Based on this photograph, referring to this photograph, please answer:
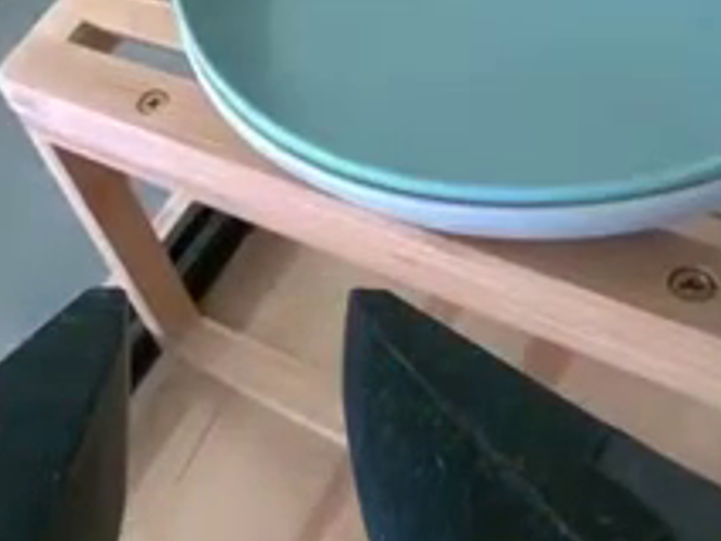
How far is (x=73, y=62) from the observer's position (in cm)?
30.9

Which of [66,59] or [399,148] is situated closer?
[399,148]

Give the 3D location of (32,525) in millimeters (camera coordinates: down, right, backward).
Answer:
(14, -18, -61)

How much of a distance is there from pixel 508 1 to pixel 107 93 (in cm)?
11.0

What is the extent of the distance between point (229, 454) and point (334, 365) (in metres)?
0.052

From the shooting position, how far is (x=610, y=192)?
22.0 cm

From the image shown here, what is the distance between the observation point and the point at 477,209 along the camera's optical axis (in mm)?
227

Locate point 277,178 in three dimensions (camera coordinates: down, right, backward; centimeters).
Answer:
(-2.3, -2.1, -27.3)

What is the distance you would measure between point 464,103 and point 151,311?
20.4 cm

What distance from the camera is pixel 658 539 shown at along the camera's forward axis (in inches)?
2.65

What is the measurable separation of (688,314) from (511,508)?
0.550 ft

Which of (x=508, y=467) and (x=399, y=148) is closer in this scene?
(x=508, y=467)

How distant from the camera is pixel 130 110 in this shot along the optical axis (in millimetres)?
293

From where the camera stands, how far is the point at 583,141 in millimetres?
243

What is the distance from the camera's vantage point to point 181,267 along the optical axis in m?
0.449

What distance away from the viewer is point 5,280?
1602mm

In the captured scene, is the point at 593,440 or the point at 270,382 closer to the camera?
the point at 593,440

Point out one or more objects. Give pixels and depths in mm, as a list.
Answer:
- off-white plate (654, 209): 223 mm
